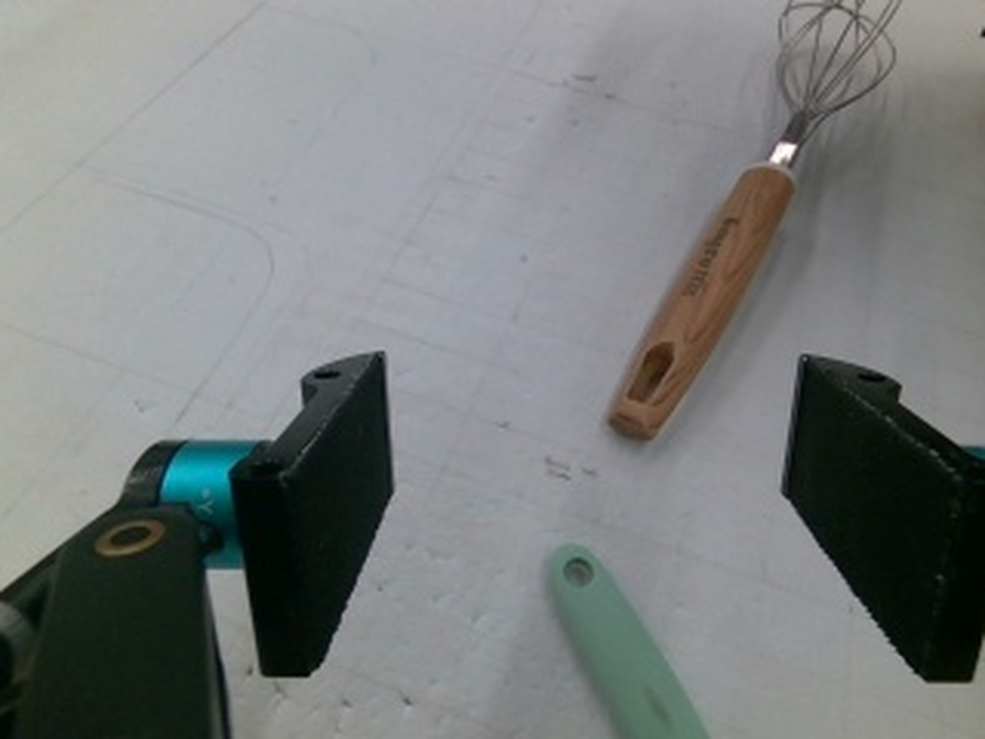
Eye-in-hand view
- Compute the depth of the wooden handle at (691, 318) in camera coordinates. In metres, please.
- about 0.213 m
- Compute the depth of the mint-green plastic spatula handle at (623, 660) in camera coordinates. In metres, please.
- about 0.166 m
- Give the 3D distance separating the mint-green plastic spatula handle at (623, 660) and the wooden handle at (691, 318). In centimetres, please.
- about 10.4 cm
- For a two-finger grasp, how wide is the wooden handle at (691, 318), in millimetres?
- about 20 mm
